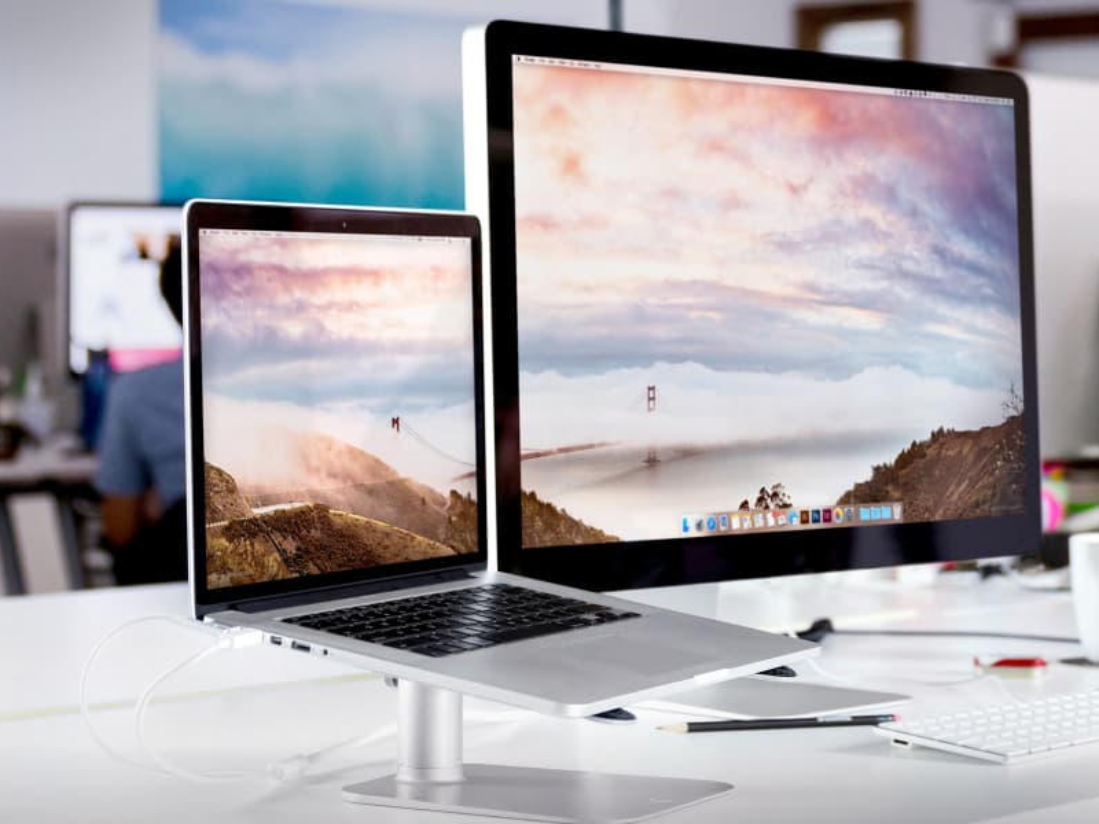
<question>Where along the depth axis is the laptop keyboard @ (459,618), counting from the camera?</question>
<answer>5.1 ft.</answer>
<question>If I drew a straight line from the wireless keyboard @ (1090,716) to the notebook on desk @ (385,468), how long would it be?</question>
<answer>1.6 ft.</answer>
<question>Between the laptop keyboard @ (459,618) and the large computer monitor @ (753,306), what's the distance?</question>
<answer>1.2 ft.</answer>
<question>Tell me how far into the scene the notebook on desk @ (385,468) sits, measured from the camera.</question>
<answer>5.3 ft.</answer>
